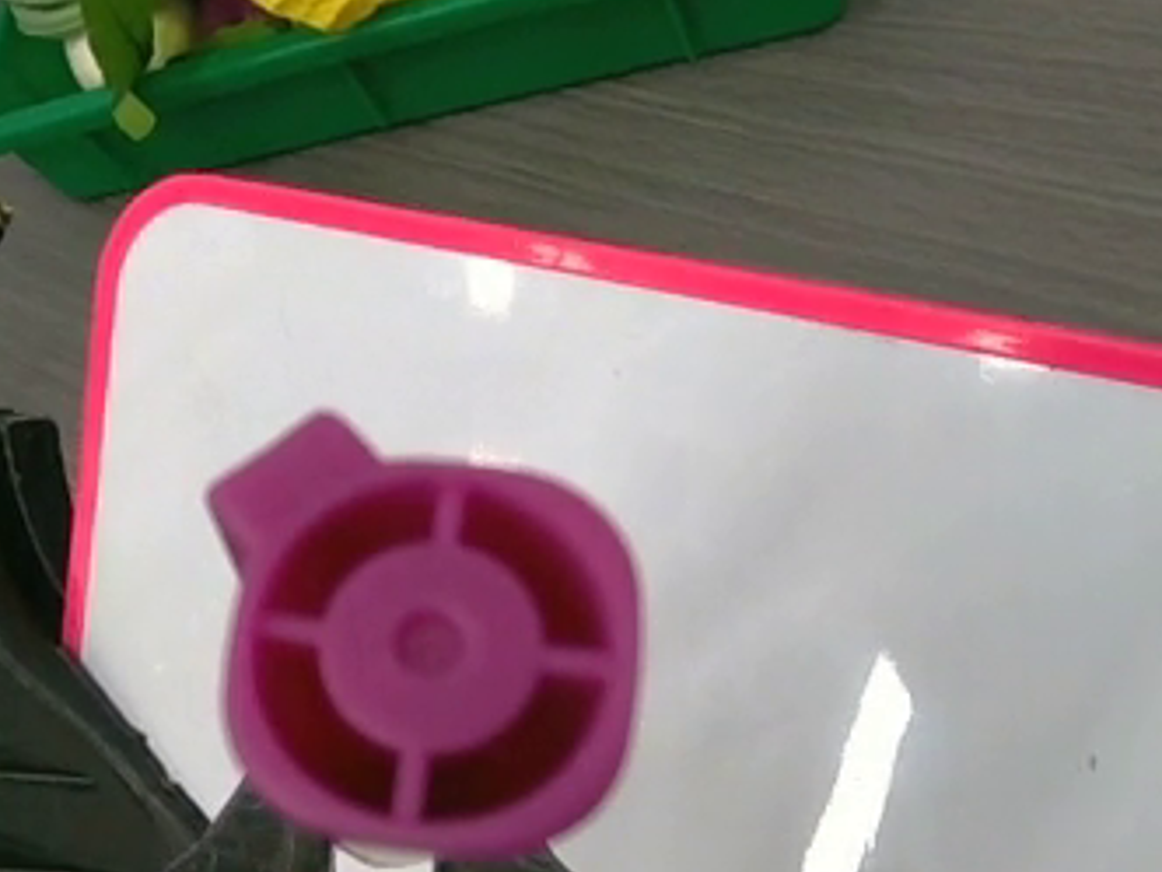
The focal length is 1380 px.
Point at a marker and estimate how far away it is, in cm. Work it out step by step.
Pixel: (428, 635)
Endpoints: (425, 460), (425, 852)
Size in the image = 852 - 460 = 392 px
Physical size ~ 2.0 cm
Depth = focal length * physical size / size in the image = 1380 * 2.0 / 392 = 7.0 cm
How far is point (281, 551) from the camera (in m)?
0.068
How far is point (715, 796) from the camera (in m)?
0.239
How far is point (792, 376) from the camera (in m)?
0.223
